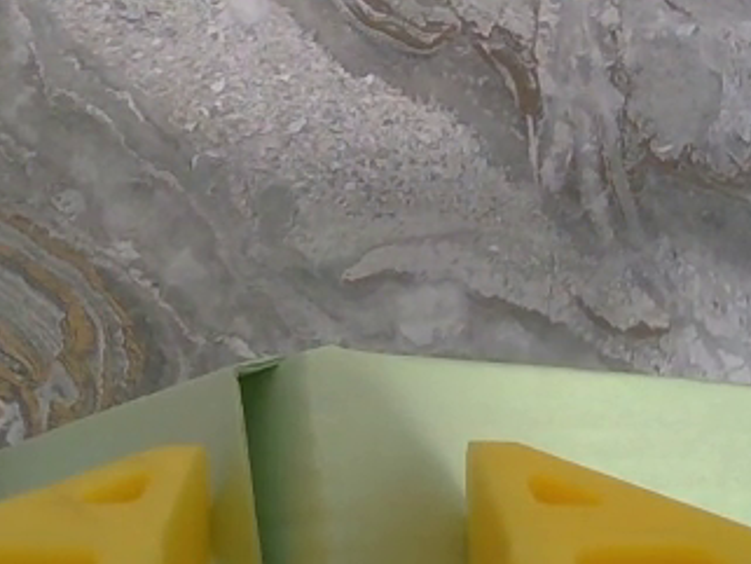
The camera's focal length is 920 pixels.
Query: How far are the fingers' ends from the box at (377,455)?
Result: ~0.6 cm.
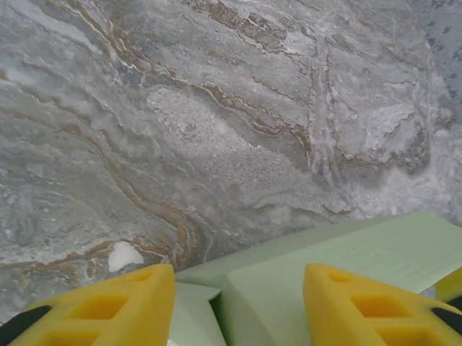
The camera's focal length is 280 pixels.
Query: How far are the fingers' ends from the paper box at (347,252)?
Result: ~7.2 cm.
